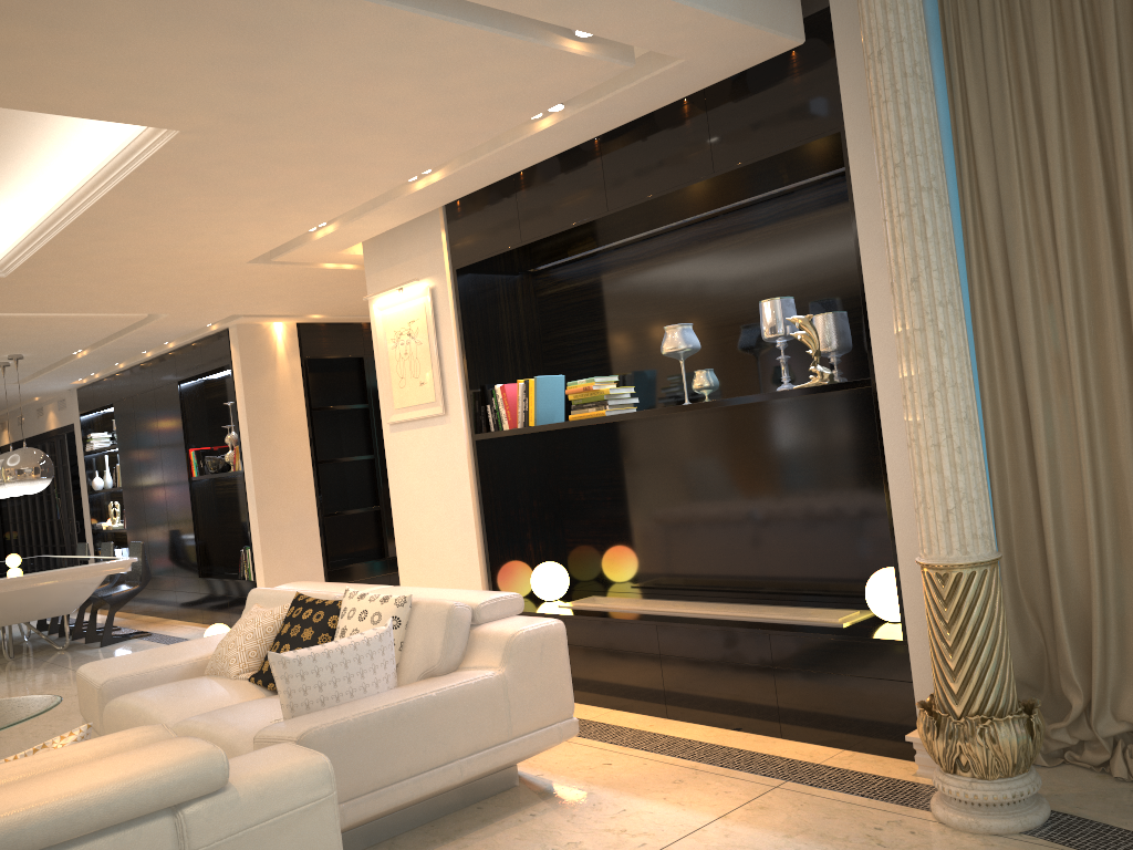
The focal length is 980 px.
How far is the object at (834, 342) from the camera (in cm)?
410.2
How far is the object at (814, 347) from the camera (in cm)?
390.4
